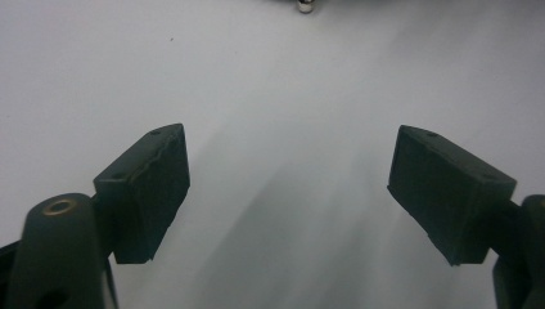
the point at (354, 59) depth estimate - 0.165 metres
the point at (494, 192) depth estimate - 0.068 metres
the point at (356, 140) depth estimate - 0.139 metres
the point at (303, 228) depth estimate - 0.120 metres
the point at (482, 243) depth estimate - 0.072 metres
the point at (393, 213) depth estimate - 0.120 metres
